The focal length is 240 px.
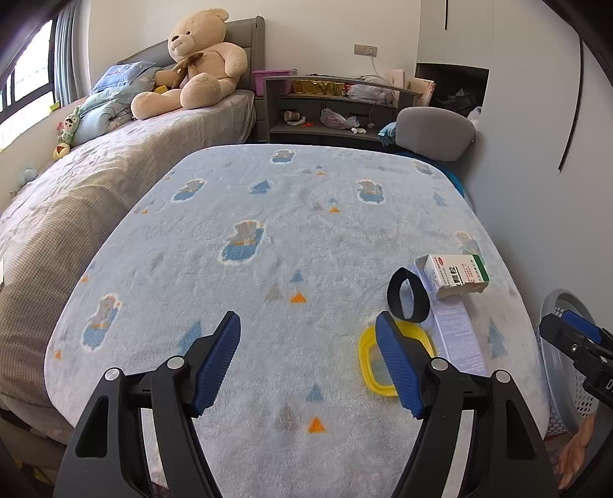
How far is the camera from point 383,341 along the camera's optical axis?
10.2 centimetres

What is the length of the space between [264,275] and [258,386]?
0.416 ft

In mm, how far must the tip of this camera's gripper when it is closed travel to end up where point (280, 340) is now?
96

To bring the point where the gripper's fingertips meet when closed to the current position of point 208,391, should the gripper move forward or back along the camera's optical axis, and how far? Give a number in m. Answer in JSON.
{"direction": "back", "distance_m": 0.063}

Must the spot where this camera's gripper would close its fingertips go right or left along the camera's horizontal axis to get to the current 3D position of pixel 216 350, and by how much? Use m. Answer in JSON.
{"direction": "left", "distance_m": 0.035}

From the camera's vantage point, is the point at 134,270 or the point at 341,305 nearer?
the point at 341,305

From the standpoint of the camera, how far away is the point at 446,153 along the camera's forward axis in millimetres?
791

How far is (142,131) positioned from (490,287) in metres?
1.059

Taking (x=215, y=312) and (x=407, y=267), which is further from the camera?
(x=407, y=267)

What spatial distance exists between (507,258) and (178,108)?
161.8 cm

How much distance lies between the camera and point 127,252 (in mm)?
287

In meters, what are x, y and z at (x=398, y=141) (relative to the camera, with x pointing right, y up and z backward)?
(0.375, 0.497, -0.839)

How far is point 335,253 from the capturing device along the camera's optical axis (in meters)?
0.297

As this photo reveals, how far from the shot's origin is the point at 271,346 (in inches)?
8.25

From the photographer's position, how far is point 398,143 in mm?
849

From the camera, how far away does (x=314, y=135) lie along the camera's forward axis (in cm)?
116.5

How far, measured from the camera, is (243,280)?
26.2 centimetres

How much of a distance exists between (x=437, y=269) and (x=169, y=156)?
800 millimetres

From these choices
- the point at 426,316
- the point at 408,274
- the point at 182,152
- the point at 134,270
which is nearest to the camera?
the point at 426,316

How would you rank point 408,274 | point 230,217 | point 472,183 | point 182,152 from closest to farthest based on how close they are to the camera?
1. point 408,274
2. point 230,217
3. point 182,152
4. point 472,183

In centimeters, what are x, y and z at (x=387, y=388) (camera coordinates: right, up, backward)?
(7.1, -11.2, -17.9)

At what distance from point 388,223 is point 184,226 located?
1.035 ft

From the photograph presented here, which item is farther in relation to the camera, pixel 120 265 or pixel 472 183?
pixel 472 183

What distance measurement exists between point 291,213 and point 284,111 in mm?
1316

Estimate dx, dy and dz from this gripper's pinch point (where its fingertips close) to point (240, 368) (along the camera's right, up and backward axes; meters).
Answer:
(-0.061, -0.062, -0.062)

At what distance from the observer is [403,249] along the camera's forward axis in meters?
0.306

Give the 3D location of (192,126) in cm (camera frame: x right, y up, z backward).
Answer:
(-43.9, 51.1, -71.0)
